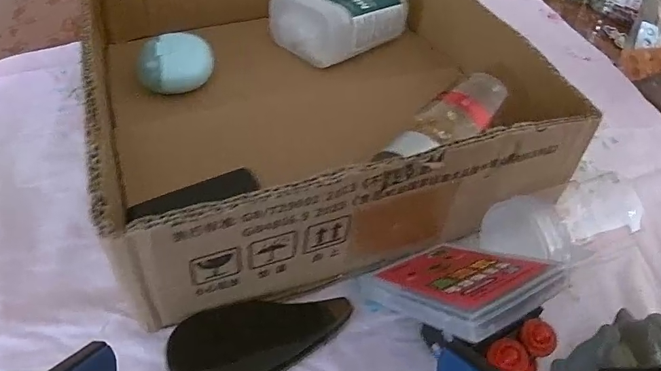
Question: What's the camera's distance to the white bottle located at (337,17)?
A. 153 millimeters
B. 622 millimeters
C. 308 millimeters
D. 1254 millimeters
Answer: C

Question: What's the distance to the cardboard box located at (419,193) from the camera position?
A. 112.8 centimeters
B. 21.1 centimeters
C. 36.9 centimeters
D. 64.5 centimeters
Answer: B

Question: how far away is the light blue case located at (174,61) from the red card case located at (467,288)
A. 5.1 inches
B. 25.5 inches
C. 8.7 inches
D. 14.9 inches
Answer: C

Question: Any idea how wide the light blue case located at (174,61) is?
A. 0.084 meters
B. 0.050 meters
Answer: B

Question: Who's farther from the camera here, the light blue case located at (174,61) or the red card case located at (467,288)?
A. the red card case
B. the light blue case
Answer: B

